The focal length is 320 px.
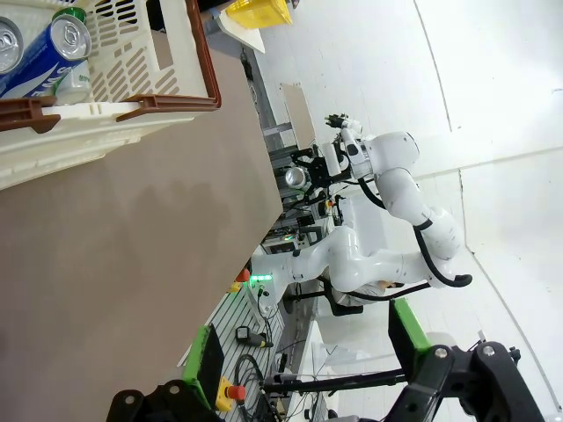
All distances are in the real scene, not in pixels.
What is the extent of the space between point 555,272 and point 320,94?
399.9 cm

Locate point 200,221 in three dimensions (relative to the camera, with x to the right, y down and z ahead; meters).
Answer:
(-0.169, 0.010, 0.639)

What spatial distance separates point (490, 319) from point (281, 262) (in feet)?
9.29

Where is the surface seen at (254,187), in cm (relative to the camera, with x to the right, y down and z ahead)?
(-8.7, -8.8, 97.7)

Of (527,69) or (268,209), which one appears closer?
(268,209)

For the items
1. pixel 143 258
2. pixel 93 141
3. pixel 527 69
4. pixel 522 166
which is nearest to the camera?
pixel 93 141

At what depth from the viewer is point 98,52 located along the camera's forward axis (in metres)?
0.34

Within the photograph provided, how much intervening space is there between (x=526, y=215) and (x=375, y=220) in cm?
296.3

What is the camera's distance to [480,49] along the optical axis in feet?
10.94

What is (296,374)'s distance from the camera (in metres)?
1.09

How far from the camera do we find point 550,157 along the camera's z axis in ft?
11.30

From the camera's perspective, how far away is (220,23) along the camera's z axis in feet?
3.24

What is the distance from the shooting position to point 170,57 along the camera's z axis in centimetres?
61.3

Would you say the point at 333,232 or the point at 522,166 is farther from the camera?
the point at 522,166

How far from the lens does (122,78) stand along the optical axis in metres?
0.35

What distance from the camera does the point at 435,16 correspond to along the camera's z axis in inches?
133.65

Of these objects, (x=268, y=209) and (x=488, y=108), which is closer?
(x=268, y=209)

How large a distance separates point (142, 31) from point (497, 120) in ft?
15.47

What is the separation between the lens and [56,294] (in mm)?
293

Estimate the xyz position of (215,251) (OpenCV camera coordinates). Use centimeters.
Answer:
(-14.6, 7.7, 67.6)

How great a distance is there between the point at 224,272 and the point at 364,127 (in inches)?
161.96

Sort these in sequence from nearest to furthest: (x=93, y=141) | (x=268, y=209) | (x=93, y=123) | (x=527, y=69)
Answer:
(x=93, y=123) < (x=93, y=141) < (x=268, y=209) < (x=527, y=69)

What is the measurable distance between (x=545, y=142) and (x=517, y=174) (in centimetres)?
69.5
